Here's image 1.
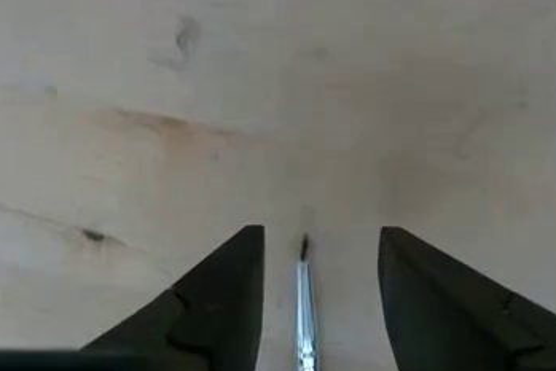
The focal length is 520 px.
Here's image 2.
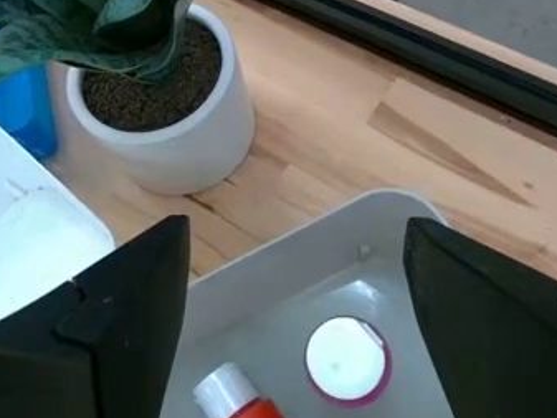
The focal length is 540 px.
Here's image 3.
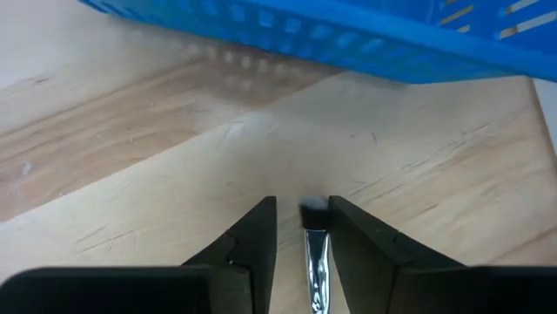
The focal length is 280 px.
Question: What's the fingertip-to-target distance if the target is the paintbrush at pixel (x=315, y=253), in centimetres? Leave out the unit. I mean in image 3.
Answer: 1.8

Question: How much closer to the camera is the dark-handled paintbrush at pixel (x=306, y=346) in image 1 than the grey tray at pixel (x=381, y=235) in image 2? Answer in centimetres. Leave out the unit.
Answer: 14.0

